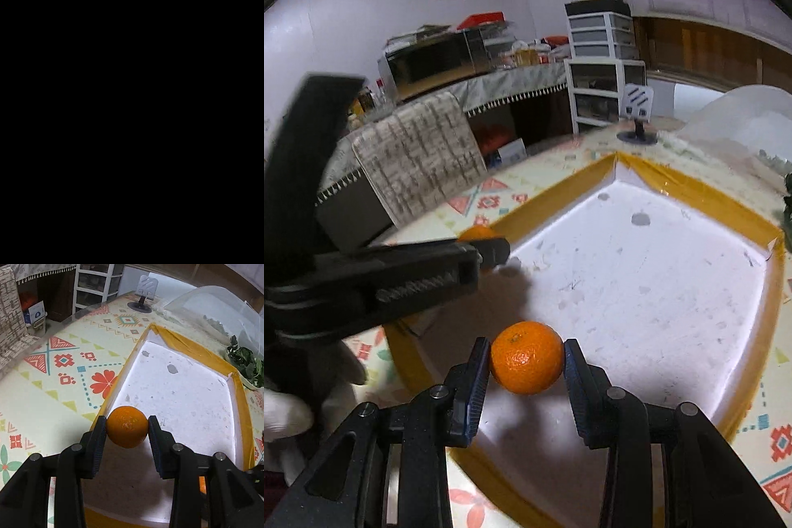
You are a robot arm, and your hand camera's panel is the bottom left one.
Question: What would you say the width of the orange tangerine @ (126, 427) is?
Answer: 0.034 m

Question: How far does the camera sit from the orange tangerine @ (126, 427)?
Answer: 0.103 m

